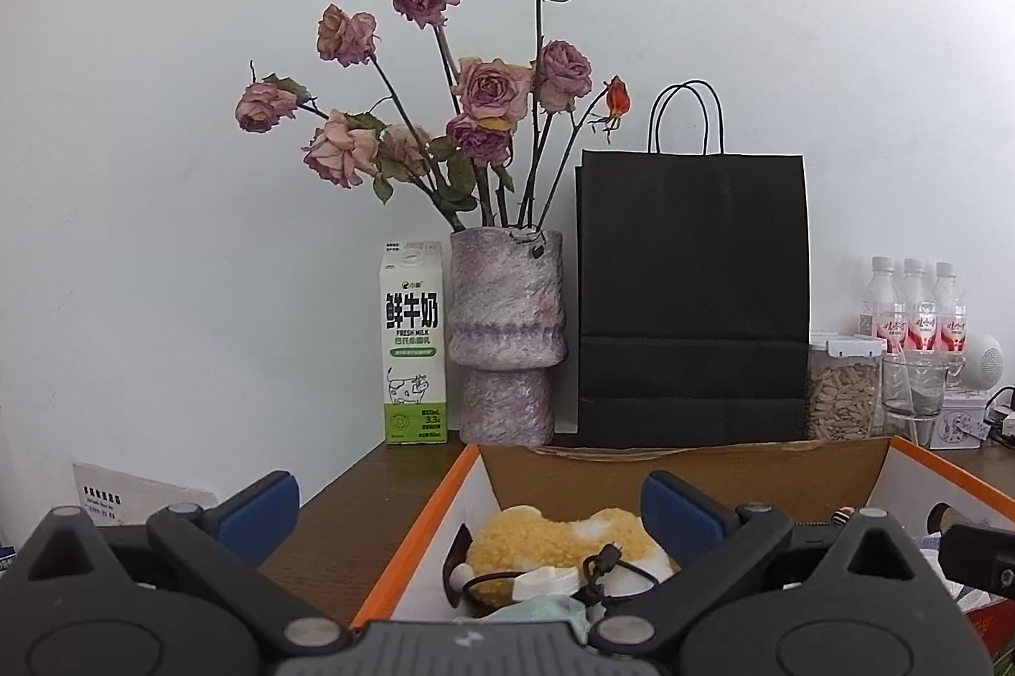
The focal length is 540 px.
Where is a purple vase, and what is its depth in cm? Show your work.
Location: (504, 318)
Endpoints: (448, 336), (563, 336)
Size in the image = 563 - 448 = 115 px
Physical size ~ 12.5 cm
Distance = focal length * physical size / size in the image = 540 * 12.5 / 115 = 58.7 cm
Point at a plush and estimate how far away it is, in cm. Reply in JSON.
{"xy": [517, 538], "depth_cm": 25.4}
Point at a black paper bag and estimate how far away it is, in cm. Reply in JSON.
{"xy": [692, 246], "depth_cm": 52.6}
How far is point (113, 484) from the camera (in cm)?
86.8
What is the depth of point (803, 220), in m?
0.48
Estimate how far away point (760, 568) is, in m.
0.07
